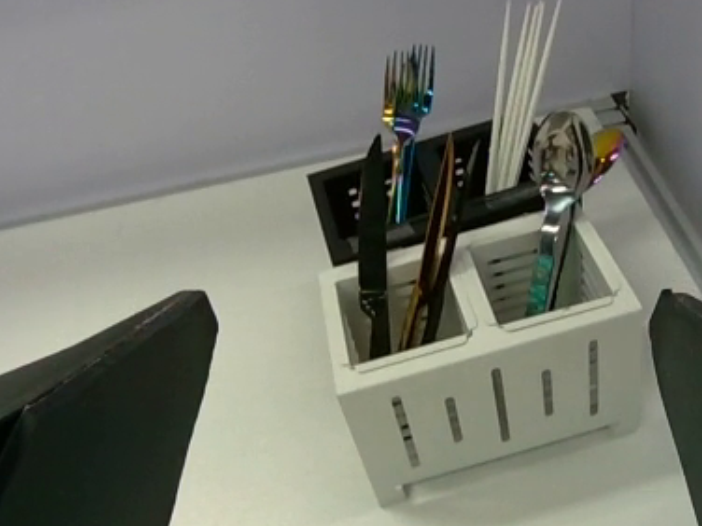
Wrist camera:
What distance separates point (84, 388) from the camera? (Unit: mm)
About 103 mm from the camera.
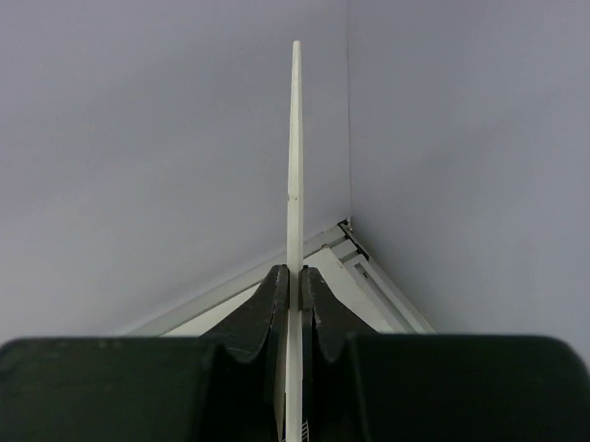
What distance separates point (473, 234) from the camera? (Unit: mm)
About 320 mm from the camera.
